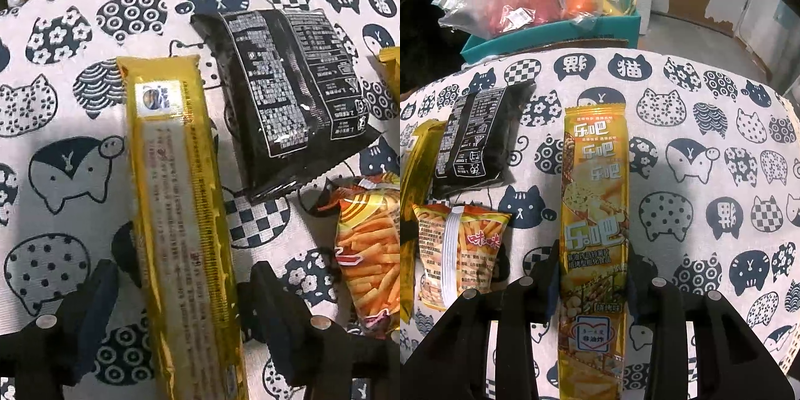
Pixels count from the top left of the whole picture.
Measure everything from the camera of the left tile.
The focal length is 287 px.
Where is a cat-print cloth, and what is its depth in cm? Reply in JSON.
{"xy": [53, 176], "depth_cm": 12.8}
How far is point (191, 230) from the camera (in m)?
0.113
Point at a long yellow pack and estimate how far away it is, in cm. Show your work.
Location: (184, 241)
Edge pixels: (142, 276), (232, 263)
Size in pixels = √((232 − 142)² + (276 − 263)²) = 91 px
Real size ≈ 3.6 cm
Depth = focal length × real size ÷ size in pixels = 287 × 3.6 ÷ 91 = 11.4 cm
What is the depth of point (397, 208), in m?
0.093
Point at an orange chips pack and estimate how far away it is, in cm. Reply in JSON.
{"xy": [389, 255], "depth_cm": 9.6}
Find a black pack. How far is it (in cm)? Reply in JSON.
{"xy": [291, 97], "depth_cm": 12.6}
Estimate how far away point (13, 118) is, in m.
0.129
